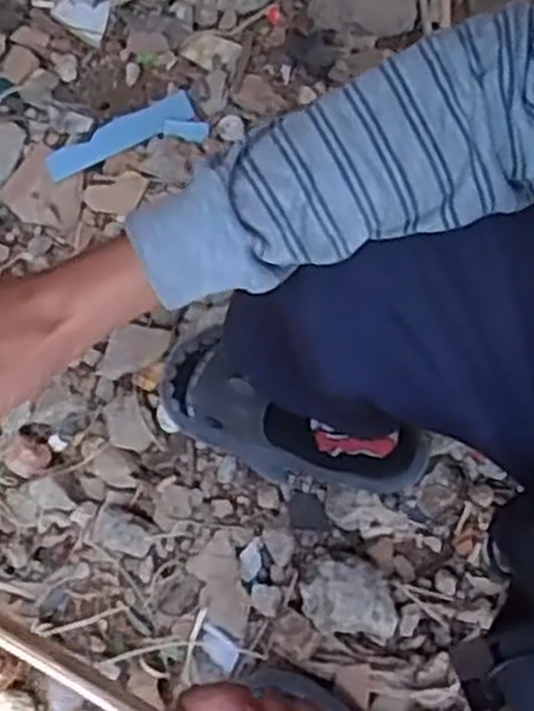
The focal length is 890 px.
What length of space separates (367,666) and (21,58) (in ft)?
2.855

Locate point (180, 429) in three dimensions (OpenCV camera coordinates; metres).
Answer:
(-0.096, 0.081, 1.015)

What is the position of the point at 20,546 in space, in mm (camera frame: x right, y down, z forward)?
(-280, 216, 1050)

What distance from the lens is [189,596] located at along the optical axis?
1004 mm

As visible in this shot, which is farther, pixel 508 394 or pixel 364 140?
pixel 508 394

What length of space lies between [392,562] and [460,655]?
0.496 meters

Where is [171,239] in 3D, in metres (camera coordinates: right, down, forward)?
(-0.045, -0.056, 0.422)

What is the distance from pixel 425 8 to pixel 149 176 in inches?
17.05

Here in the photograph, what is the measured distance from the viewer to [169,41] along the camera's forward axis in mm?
1170

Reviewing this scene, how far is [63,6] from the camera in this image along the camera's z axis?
1.201 metres

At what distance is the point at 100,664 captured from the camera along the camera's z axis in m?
1.006

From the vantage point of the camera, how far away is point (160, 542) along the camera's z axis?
102.3cm

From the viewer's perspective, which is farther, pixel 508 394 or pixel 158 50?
pixel 158 50

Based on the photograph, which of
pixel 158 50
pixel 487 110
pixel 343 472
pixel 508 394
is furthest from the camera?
pixel 158 50

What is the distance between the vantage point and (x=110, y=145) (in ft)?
3.732

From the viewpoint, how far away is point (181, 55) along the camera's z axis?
1.171 meters

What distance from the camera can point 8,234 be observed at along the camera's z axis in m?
1.136

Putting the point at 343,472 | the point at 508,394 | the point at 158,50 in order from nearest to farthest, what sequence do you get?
the point at 508,394 → the point at 343,472 → the point at 158,50

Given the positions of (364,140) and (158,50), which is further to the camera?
(158,50)

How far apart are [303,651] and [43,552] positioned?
1.039ft

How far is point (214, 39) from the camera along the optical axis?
3.805 ft

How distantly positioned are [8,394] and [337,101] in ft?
0.680

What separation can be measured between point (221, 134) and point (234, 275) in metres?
0.735
